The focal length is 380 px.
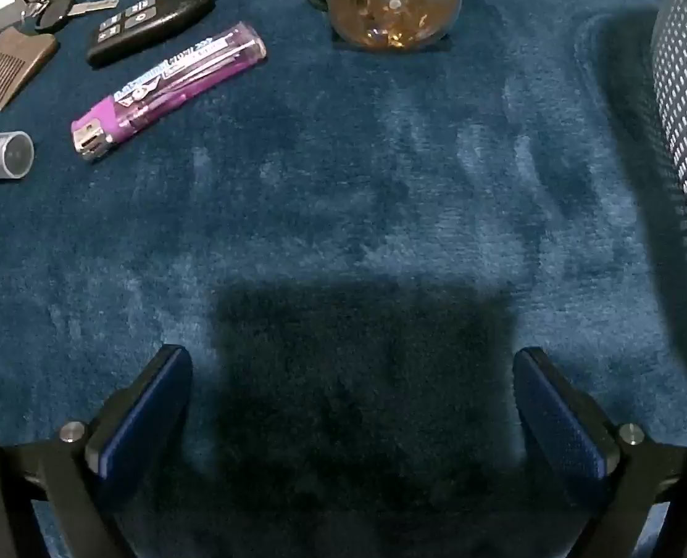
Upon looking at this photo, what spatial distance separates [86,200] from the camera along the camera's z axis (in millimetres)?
96

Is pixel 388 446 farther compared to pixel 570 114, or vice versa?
pixel 570 114

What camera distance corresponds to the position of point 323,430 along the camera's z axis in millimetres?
80

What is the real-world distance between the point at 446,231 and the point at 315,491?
0.069 m

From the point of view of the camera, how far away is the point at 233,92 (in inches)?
4.09

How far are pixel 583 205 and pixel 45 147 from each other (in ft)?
0.600

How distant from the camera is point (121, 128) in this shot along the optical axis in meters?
0.097

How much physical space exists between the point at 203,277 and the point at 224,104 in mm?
54

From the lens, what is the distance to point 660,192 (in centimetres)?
9.3

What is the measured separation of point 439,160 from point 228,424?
0.279 feet

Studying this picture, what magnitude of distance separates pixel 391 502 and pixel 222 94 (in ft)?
0.401

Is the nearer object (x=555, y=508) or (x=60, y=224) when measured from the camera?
(x=555, y=508)

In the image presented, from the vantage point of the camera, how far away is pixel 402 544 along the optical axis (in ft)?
0.240

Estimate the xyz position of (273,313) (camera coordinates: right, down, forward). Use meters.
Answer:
(-0.016, 0.008, 0.087)

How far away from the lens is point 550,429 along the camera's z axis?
0.073 m

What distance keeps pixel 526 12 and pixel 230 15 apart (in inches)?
4.71

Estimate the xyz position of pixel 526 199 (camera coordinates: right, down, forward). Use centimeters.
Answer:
(4.9, -2.1, 9.2)

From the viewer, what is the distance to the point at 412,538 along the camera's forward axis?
7.3 cm

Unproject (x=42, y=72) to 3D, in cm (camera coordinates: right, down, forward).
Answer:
(-14.2, -9.3, 11.5)

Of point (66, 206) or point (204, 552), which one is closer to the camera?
point (204, 552)

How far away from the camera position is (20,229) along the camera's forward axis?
95mm
